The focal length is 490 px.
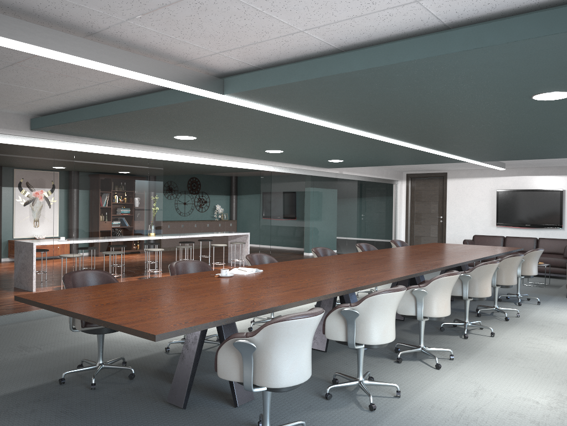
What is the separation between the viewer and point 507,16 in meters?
2.35

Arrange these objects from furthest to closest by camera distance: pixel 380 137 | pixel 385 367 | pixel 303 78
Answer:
pixel 380 137 > pixel 385 367 > pixel 303 78

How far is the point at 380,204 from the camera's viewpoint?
11.7 m

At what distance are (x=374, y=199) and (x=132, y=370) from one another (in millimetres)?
8616

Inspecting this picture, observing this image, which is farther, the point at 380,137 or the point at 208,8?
the point at 380,137

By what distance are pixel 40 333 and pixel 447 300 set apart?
3821 millimetres

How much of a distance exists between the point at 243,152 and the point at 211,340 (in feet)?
11.0

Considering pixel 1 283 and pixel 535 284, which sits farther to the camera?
pixel 535 284

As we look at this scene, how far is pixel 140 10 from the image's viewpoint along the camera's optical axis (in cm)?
234

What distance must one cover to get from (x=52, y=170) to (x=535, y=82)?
15.9ft

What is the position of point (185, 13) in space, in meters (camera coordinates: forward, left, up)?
(2.37, 0.47, 0.96)

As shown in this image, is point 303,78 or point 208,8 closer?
point 208,8

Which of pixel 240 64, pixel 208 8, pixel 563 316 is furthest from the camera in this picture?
pixel 563 316

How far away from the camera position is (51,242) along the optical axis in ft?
18.0

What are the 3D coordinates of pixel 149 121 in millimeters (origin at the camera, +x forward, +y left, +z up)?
(4503, 1226, 840)

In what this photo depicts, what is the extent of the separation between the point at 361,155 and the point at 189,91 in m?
4.24

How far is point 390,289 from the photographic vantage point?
122 inches

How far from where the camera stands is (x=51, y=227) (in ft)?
18.0

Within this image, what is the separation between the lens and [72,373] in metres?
3.67

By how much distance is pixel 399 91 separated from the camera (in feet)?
10.6

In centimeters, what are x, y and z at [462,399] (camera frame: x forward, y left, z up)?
(329, -120, -125)

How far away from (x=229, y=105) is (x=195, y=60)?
625 mm

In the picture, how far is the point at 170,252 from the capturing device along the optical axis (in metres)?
13.1
